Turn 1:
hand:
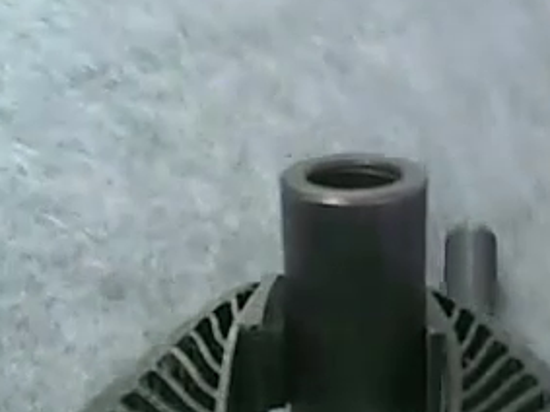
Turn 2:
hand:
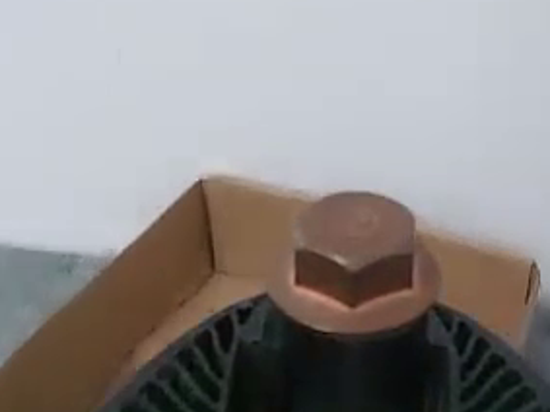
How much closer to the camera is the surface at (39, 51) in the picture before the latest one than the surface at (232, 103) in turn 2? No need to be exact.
11 centimeters.
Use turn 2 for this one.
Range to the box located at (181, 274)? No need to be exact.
49 centimeters.
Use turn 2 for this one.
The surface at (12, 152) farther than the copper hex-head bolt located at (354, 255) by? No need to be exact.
41 centimeters.
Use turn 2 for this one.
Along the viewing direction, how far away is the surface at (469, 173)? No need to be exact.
45 centimeters.
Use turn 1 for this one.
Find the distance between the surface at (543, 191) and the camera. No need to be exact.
32 centimeters.
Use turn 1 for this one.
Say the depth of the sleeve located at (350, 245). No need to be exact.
12 centimeters.
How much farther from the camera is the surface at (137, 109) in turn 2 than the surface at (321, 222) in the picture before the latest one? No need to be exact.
36 centimeters.
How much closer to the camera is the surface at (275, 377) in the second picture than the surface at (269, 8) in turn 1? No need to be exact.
26 centimeters.
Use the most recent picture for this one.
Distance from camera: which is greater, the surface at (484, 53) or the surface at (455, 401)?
The surface at (484, 53).
